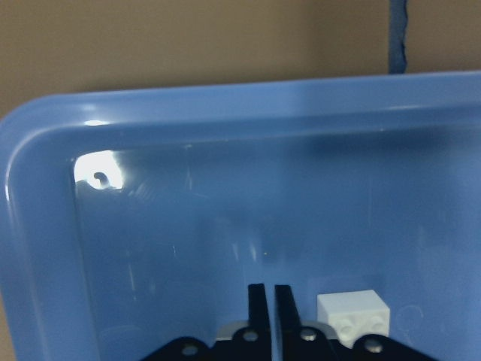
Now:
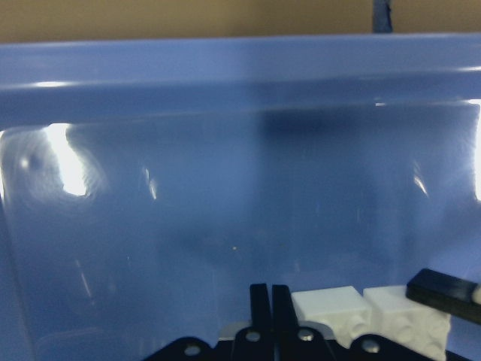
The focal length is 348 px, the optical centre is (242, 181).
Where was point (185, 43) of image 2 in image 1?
[223, 89]
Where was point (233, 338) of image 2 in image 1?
on the gripper
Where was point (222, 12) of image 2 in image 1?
[253, 53]
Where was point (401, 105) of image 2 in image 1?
[415, 131]
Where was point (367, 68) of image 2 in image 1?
[379, 105]
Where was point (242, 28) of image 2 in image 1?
[270, 67]
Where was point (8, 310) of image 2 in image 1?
[71, 306]
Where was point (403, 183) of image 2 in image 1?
[417, 200]
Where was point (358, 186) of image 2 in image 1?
[374, 203]
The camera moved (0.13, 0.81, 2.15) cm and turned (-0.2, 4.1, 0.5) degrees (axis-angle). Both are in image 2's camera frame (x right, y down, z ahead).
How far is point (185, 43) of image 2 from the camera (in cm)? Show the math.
Same point in image 1: (223, 89)
Lens distortion: small
Without the rotation = (223, 89) rotated by (0.2, -4.1, -0.5) degrees = (197, 87)
Disparity in y = 87 - 43 = 44 px
Pixels from centre = 87 - 181 = -94 px
Depth = (focal length * move down - pixels from centre * move ahead) / disparity = (348 * 0.81 - (-94) * 2.15) / 44 = (281.88 - (-202.1)) / 44 = 483.98 / 44 = 11.0 cm
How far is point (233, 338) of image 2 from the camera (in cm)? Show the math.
Same point in image 1: it moves with the camera, so can't triangulate
Depth: about 12.0 cm
